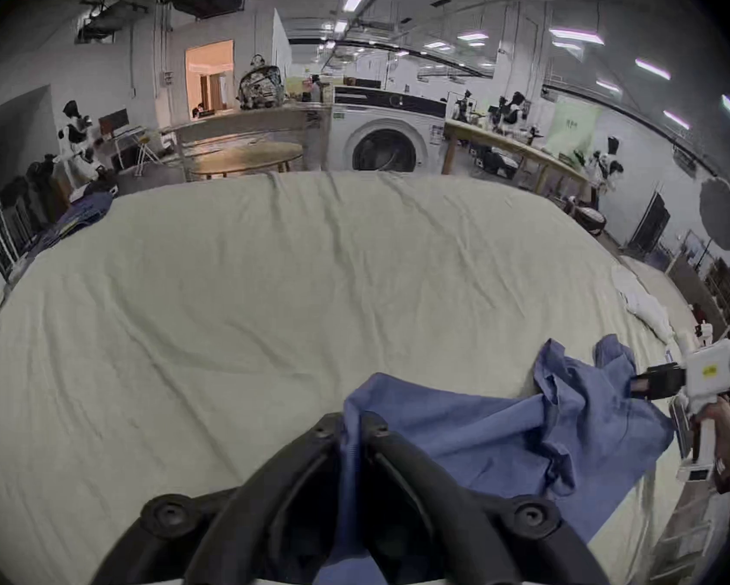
- Find the depth of the spot at pixel (274, 159). Answer in centimetres. Digits only.
= 120.5
- Does the spot at pixel (457, 235) appear closer to the camera than the spot at pixel (509, 159) in this picture? (yes/no)
= Yes.
- Is the separation between the spot at pixel (283, 96) and the camera under 60 centimetres? (yes/no)
= No.
- Can you see whether the spot at pixel (238, 186) or the spot at pixel (483, 149) is farther from the camera?
= spot at pixel (483, 149)
